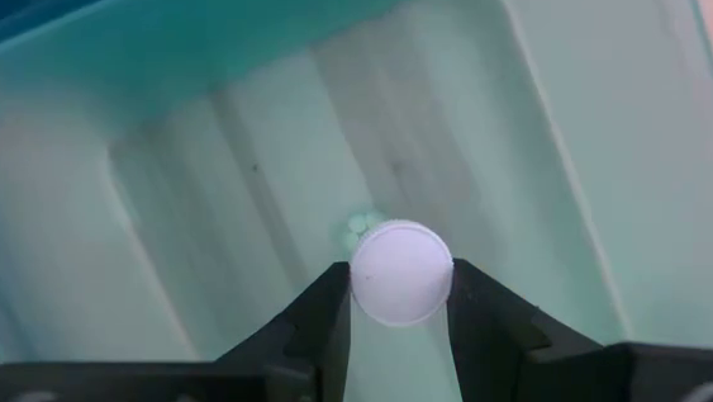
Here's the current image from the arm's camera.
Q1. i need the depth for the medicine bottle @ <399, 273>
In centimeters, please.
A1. About 9.8 centimeters from the camera.

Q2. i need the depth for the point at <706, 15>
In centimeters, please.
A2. About 15.1 centimeters from the camera.

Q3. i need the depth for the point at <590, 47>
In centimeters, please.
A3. About 15.3 centimeters from the camera.

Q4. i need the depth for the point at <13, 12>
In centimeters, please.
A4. About 14.6 centimeters from the camera.

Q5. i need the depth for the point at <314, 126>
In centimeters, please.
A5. About 15.6 centimeters from the camera.

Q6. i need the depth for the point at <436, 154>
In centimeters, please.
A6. About 15.7 centimeters from the camera.

